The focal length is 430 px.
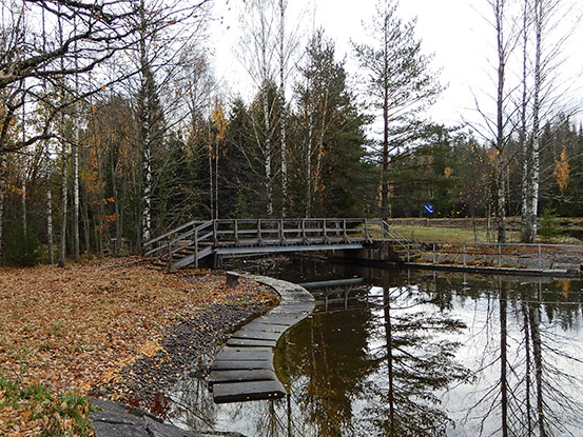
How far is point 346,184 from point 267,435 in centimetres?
2012

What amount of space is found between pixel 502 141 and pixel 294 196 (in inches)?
403

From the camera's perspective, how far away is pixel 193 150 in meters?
25.5

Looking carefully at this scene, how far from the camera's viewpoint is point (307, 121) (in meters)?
23.0

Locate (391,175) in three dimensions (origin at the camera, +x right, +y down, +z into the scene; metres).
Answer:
(5.20, -2.30, 23.55)

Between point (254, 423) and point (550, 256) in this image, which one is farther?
point (550, 256)

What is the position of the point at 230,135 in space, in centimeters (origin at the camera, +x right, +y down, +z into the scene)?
(-382, -510, 2589)

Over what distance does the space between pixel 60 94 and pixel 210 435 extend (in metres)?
5.13

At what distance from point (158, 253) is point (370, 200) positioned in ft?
47.5

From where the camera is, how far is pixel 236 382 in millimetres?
6338

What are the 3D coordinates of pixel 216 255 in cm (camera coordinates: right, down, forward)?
(-285, 138, 1575)

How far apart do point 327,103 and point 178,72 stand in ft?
33.5

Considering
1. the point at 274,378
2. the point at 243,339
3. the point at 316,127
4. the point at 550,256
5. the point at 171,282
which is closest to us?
the point at 274,378

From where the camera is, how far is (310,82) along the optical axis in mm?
23898

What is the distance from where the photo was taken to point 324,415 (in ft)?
18.6

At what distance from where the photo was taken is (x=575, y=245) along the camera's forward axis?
19.3m

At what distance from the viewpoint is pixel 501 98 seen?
2056 cm

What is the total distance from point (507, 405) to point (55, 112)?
291 inches

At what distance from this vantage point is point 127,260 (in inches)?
607

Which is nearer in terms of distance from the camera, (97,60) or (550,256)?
(97,60)

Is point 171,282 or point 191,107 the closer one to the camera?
point 171,282

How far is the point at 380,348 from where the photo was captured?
28.4ft

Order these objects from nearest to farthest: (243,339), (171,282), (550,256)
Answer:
(243,339) < (171,282) < (550,256)
